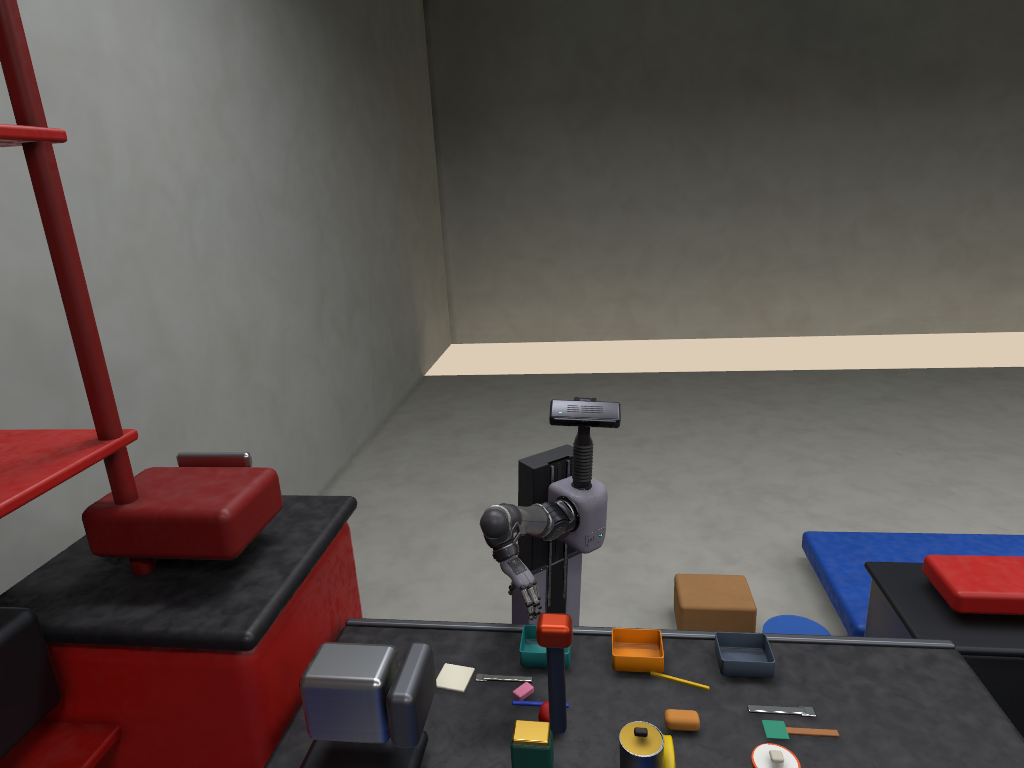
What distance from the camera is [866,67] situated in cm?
756.7

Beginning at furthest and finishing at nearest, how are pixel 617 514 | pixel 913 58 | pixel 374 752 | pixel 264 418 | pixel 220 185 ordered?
pixel 913 58
pixel 617 514
pixel 264 418
pixel 220 185
pixel 374 752

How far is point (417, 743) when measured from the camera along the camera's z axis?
1317 mm

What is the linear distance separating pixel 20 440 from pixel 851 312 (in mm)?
8800

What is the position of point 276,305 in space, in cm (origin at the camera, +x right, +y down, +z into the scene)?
(-151.9, -50.6, 427.6)

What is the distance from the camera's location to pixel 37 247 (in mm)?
2469

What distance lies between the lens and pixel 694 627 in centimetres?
312.7

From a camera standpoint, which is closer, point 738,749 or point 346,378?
point 738,749

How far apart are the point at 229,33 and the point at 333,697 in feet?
12.46

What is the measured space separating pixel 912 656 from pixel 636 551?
2.30m

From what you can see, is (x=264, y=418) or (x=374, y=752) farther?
(x=264, y=418)

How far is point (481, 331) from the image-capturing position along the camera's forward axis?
909.2 centimetres

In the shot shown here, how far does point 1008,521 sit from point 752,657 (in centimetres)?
336.4

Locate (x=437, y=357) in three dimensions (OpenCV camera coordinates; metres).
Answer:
(-0.947, -0.337, 8.424)

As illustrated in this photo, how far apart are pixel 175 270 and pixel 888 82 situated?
7912 mm

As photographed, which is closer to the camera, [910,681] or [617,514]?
[910,681]

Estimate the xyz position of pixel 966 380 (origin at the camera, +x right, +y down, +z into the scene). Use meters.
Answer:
(4.520, -0.035, 6.591)

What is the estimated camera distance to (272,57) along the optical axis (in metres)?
4.26

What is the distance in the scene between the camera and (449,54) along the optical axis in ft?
26.50

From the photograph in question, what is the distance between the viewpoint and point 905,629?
7.111 ft

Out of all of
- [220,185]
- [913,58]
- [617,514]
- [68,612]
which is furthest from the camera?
[913,58]

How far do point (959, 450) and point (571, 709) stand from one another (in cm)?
477.6

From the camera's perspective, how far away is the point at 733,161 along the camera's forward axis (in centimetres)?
804.2
